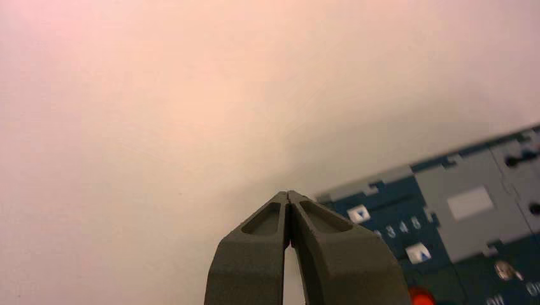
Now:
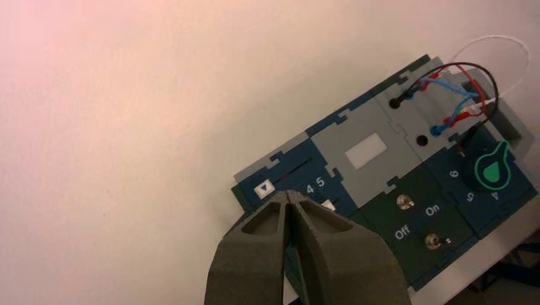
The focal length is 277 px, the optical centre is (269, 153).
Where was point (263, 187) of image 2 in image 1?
[361, 213]
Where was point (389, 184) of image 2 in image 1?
[489, 246]
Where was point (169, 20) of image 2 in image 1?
[282, 23]
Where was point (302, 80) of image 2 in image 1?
[401, 112]
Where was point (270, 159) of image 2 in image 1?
[370, 186]
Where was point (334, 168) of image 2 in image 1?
[433, 213]
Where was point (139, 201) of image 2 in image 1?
[213, 191]
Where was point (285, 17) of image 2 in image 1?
[396, 46]
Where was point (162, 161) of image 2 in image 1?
[245, 157]
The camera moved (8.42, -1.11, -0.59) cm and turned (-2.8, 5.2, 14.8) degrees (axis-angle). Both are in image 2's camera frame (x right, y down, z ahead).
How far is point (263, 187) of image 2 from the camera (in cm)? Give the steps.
In image 1: (361, 213)
Lens distortion: small
Without the rotation = (361, 213) rotated by (2.8, -5.2, -14.8) degrees = (344, 176)
Shift in x = 344 - 263 = 81 px
Pixels from centre = 344 - 269 = 75 px
Depth = (focal length * move right - pixels from centre * move ahead) / shift = (277 * 8.42 - 75 * (-0.59)) / 81 = (2332.34 - (-44.25)) / 81 = 2376.59 / 81 = 29.3 cm
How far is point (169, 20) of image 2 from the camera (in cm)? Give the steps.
In image 1: (282, 23)
Lens distortion: small
Without the rotation = (282, 23) rotated by (2.8, -5.2, -14.8) degrees = (221, 10)
Shift in x = 221 - 169 = 52 px
Pixels from centre = 221 - 269 = -48 px
Depth = (focal length * move right - pixels from centre * move ahead) / shift = (277 * 8.42 - (-48) * (-0.59)) / 52 = (2332.34 - 28.32) / 52 = 2304.02 / 52 = 44.3 cm
